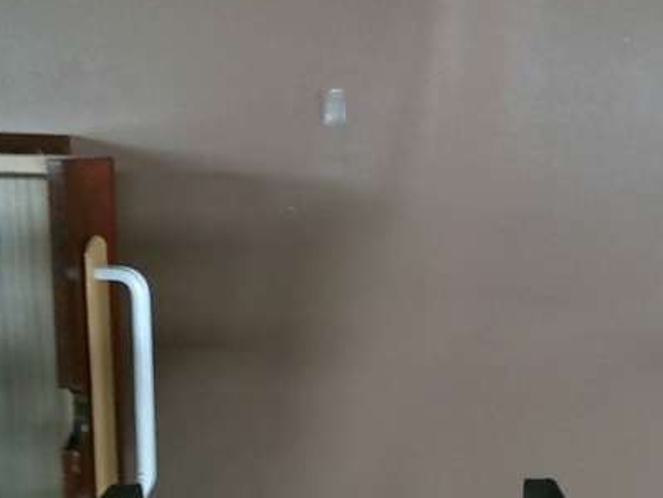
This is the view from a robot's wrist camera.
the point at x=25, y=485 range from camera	46.4cm
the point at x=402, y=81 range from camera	54.9cm
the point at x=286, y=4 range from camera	54.5cm
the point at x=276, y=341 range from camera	59.7cm
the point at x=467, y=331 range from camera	58.4cm
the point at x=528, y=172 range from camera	55.5cm
